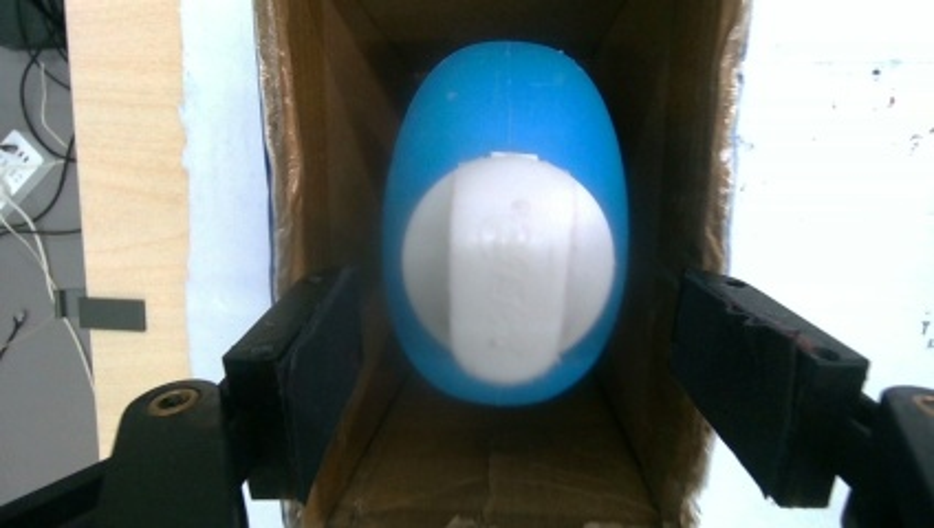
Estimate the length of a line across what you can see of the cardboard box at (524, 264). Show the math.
Real size ~ 8.3 cm
Endpoints: (278, 264), (721, 264)
Size in pixels = 721 - 278 = 443 px
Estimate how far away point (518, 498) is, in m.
0.12
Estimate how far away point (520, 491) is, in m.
0.12
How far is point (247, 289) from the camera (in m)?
0.29
